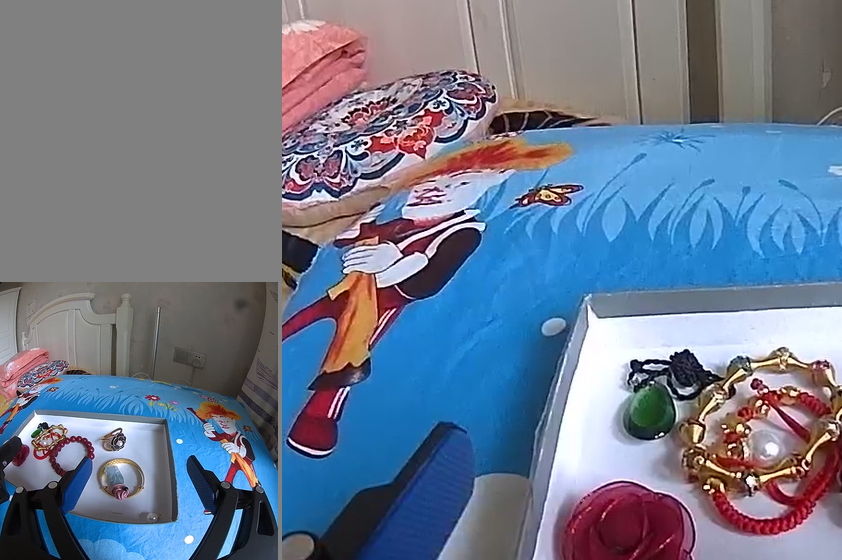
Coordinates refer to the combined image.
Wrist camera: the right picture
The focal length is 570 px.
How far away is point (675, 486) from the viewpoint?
19.4cm

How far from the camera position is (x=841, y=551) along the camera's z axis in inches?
6.16

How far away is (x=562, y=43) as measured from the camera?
2.882 feet

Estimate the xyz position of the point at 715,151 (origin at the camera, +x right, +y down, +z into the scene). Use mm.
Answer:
(115, -99, 416)

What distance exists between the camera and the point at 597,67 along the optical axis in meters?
0.871

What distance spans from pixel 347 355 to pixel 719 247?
223 millimetres

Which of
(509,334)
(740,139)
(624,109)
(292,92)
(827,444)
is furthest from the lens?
(292,92)

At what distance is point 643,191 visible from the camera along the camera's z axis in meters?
0.388

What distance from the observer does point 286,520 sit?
0.218m

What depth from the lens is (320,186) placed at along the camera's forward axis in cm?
64.8

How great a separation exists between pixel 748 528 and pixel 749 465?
2.5cm

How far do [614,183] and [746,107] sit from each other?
0.461 meters

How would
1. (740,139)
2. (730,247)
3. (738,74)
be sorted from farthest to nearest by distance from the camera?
(738,74), (740,139), (730,247)

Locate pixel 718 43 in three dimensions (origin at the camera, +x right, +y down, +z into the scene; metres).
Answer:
(0.206, -0.333, 0.727)

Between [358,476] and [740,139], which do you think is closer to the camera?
[358,476]

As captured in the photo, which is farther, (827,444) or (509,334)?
(509,334)

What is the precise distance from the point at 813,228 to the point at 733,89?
0.506 meters

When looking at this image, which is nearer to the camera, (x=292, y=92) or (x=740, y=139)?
(x=740, y=139)

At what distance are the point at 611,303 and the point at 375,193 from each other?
0.473 metres

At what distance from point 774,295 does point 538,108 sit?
73.7 centimetres

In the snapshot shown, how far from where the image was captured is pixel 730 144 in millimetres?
420

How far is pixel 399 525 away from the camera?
0.085 m

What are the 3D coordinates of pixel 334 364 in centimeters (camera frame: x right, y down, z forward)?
(-12.9, 4.6, 30.0)
